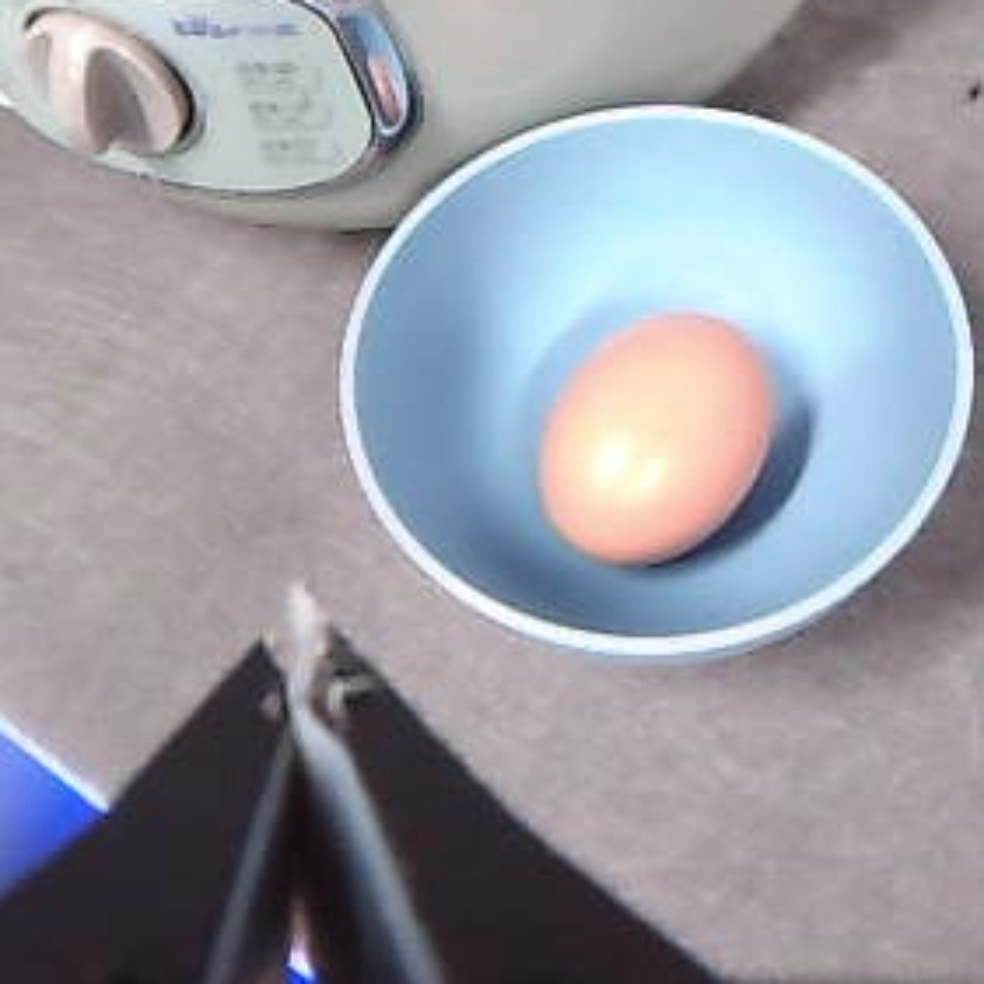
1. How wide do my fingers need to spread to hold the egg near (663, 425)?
4.3 cm
